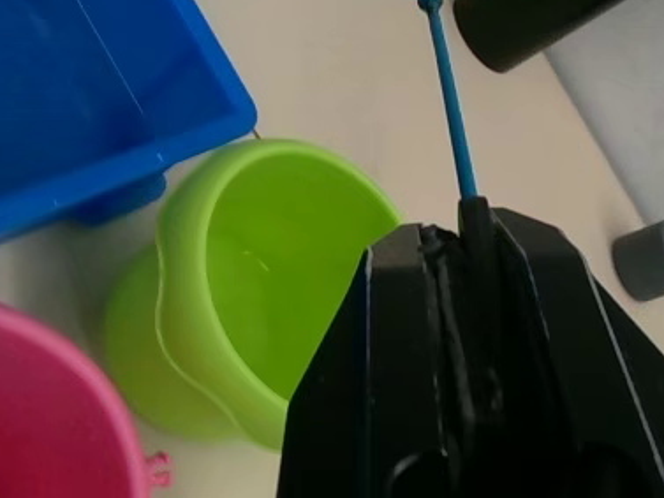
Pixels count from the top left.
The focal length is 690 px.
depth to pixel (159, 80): 0.297 m
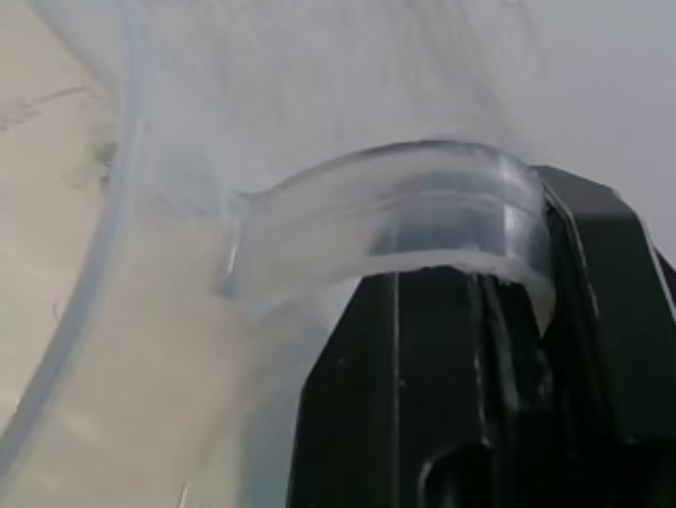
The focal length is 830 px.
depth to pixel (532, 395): 0.065 m
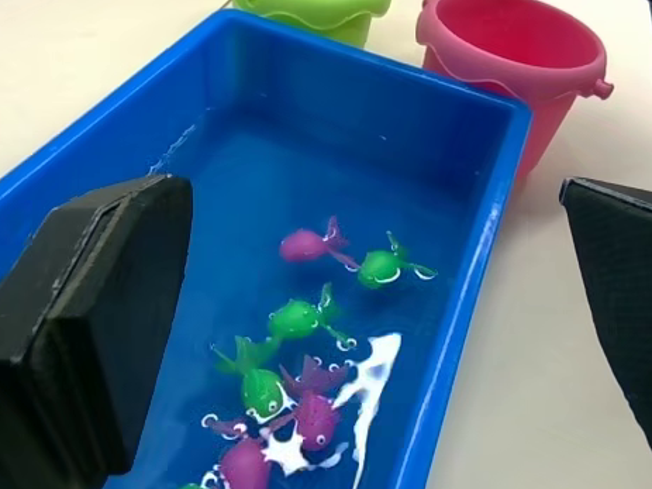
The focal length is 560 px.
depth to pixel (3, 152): 0.330 m
